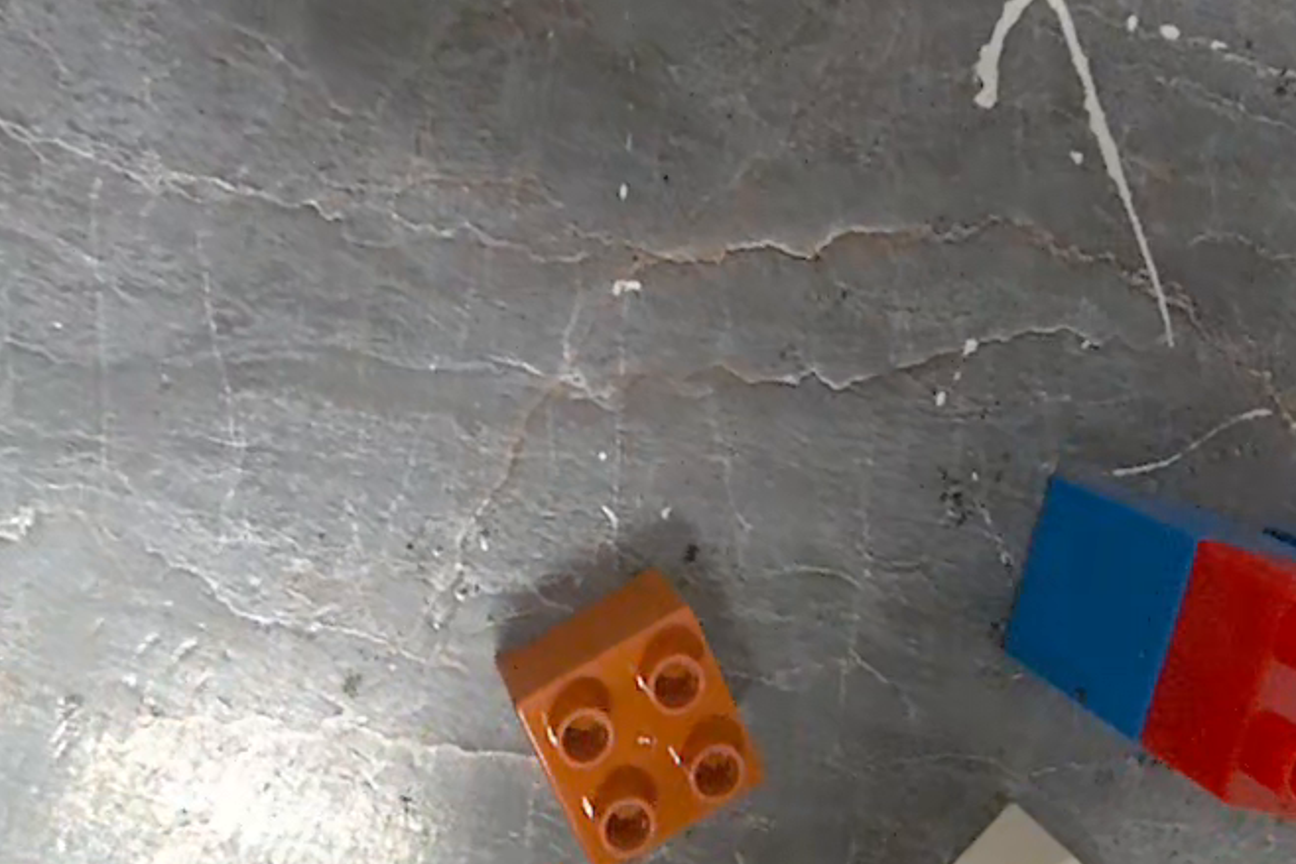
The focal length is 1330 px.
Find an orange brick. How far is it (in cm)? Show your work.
Location: (625, 703)
Edge pixels: (542, 767), (721, 677)
Apparent span = √((721 - 542)² + (767 - 677)²) = 200 px
Real span ≈ 3.0 cm
Depth = focal length · real span / apparent span = 1330 · 3.0 / 200 = 19.9 cm
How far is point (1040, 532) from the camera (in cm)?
23.5
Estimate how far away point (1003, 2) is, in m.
0.219
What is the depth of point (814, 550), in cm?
23.0
